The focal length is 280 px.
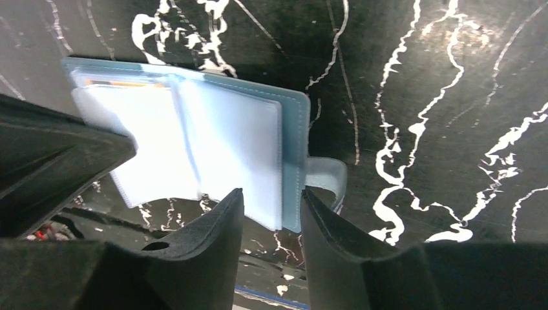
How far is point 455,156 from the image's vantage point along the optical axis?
145 millimetres

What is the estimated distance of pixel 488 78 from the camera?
0.383 feet

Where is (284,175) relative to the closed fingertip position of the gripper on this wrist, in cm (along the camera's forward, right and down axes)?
(0.4, 0.7, -1.0)

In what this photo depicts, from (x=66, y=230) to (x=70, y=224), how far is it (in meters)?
0.017

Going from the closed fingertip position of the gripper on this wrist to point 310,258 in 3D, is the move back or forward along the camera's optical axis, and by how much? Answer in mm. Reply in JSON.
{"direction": "back", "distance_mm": 42}

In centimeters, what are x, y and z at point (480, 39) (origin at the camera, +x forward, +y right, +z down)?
(10.9, 8.1, -4.6)

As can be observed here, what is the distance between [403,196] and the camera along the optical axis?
17.3cm

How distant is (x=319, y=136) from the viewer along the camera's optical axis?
16.0 centimetres

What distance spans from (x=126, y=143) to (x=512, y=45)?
19.3 cm

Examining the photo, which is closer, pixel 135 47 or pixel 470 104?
pixel 470 104

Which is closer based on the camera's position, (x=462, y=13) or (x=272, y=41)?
(x=462, y=13)

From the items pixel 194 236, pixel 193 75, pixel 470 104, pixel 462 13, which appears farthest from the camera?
pixel 193 75

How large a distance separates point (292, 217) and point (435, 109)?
9.8cm

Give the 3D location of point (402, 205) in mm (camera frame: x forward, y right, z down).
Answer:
(178, 82, 31)

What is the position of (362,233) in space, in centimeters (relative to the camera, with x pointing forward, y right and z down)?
(8.7, 2.7, 2.4)

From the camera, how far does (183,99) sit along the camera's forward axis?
157mm

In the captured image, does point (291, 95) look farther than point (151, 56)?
No

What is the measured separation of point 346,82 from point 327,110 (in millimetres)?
18

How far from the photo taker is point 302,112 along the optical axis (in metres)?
0.127

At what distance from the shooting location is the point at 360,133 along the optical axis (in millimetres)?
151

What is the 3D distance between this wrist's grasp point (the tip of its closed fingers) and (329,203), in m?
0.060

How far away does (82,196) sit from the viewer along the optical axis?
0.293 meters

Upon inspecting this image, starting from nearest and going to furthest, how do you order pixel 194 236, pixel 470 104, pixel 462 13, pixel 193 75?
1. pixel 194 236
2. pixel 462 13
3. pixel 470 104
4. pixel 193 75

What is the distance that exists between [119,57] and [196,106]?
0.055 meters

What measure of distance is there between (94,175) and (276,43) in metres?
0.124

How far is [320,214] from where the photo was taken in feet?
0.344

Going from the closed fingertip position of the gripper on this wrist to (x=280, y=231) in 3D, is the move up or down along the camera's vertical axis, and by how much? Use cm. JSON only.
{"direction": "down", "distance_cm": 4.3}
